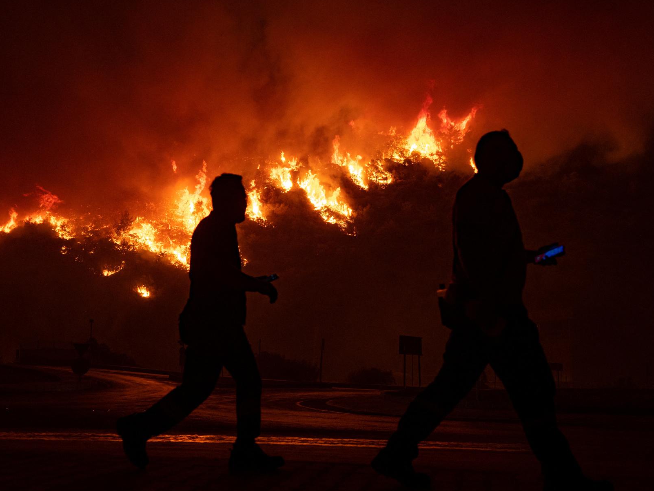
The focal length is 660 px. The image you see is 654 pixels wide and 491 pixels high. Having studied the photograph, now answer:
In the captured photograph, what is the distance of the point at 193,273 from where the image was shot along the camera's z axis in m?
4.60

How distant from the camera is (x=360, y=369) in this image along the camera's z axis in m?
60.4

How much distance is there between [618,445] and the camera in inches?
323

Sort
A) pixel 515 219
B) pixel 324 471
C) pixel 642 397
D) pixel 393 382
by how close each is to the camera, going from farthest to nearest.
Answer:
pixel 393 382, pixel 642 397, pixel 324 471, pixel 515 219

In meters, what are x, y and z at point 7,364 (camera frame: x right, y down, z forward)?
(-22.30, 8.34, 46.88)

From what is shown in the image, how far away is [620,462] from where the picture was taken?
5.75 meters

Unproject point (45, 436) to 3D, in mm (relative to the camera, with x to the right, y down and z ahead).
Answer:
(-3109, 2105, 7393)

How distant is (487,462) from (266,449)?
2.12 meters

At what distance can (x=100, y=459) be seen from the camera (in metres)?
4.82

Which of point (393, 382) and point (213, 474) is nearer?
point (213, 474)

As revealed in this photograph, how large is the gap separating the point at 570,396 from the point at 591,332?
52712 mm

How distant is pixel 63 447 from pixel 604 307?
7390 centimetres

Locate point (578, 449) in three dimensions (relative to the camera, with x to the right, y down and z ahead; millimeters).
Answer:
(2886, 2337, 7547)

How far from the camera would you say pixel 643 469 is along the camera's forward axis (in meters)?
5.11

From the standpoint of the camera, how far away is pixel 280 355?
209 feet

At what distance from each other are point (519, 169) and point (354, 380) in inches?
2174

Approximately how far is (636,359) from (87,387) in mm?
62541

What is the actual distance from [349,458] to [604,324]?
72.2 m

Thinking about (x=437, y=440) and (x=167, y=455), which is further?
(x=437, y=440)

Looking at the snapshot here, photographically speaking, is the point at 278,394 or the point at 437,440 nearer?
the point at 437,440

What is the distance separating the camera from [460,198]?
377cm

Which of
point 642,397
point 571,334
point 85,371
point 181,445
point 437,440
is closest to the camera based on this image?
point 181,445

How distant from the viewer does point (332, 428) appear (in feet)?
33.9
